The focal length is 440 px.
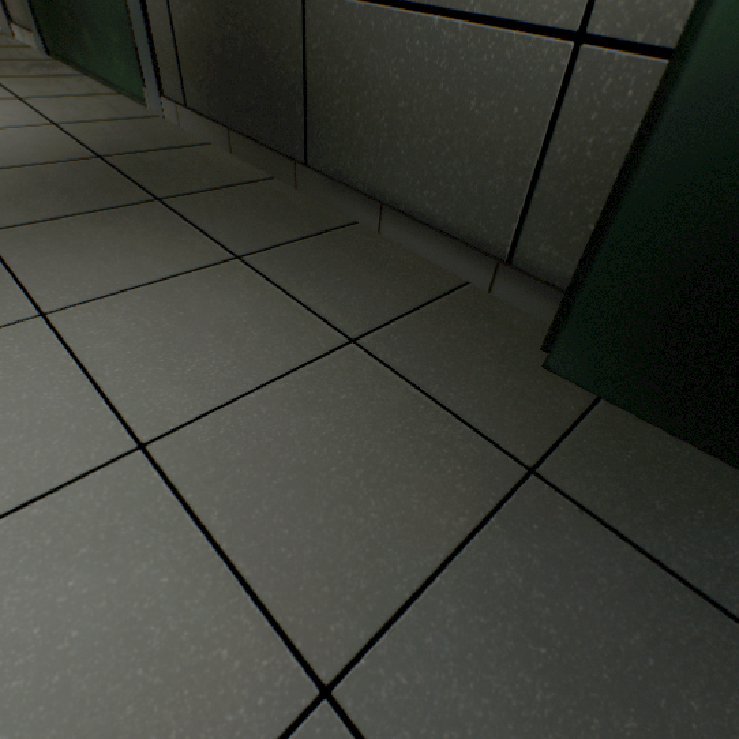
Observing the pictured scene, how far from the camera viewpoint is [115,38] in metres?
2.36

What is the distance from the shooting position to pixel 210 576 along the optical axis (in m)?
0.62

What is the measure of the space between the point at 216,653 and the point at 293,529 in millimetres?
188

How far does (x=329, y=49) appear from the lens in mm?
1386

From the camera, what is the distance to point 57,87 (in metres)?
2.56

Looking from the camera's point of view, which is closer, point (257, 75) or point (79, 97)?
point (257, 75)

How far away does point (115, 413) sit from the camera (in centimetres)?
83

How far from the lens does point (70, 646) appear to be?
1.78 ft

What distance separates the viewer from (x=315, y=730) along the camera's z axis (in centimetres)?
50

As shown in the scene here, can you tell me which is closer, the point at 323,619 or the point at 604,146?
the point at 323,619

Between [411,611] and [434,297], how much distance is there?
0.85 m

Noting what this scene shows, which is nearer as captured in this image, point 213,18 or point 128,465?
point 128,465

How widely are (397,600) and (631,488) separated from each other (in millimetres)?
500

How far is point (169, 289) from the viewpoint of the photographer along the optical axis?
1152 mm

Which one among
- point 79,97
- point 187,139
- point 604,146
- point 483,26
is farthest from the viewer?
point 79,97

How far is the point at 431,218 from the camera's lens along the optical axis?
4.47ft

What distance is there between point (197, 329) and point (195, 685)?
28.6 inches

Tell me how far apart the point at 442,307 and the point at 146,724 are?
1026mm

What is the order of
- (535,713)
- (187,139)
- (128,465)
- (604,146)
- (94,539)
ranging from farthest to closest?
(187,139) → (604,146) → (128,465) → (94,539) → (535,713)

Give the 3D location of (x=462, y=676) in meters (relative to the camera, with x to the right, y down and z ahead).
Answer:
(0.12, 0.40, 0.55)

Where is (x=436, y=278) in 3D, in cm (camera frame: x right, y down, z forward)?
(21, -27, 133)

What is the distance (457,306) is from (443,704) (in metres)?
0.93

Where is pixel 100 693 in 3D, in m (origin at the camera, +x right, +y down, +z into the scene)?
(-0.31, 0.38, 0.51)
